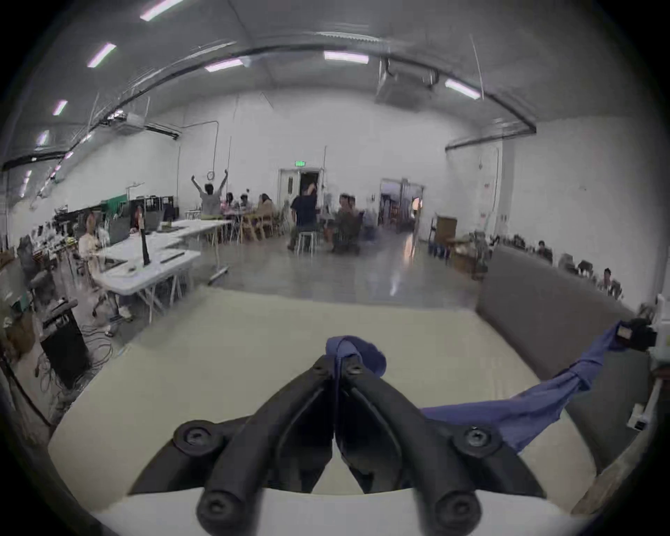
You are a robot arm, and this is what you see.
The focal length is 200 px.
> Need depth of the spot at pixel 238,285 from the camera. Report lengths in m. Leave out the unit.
2.31
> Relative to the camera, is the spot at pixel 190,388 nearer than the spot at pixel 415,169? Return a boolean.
True
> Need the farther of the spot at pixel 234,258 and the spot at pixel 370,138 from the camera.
spot at pixel 370,138
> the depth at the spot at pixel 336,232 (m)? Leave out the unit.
4.16
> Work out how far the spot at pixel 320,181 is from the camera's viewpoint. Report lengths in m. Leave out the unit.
6.27
